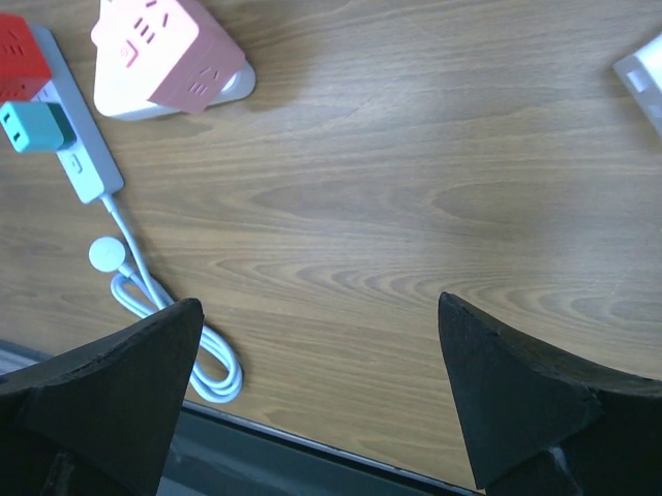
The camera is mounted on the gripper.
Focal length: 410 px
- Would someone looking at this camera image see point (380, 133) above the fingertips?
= yes
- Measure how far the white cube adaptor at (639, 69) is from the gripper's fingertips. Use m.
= 0.178
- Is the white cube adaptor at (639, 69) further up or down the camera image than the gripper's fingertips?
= up
